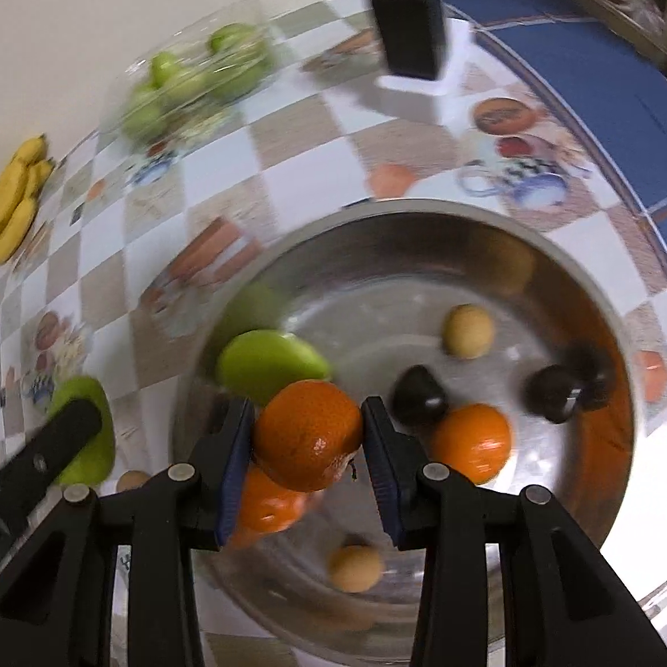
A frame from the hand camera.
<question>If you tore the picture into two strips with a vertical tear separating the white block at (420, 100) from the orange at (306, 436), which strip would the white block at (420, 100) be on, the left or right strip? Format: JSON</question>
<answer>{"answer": "right"}</answer>
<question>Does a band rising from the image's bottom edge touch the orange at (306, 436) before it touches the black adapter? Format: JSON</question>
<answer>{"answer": "yes"}</answer>
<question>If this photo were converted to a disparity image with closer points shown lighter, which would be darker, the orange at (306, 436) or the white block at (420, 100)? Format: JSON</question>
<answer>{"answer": "the white block"}</answer>
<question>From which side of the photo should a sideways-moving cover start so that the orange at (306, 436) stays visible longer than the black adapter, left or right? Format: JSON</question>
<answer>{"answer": "right"}</answer>
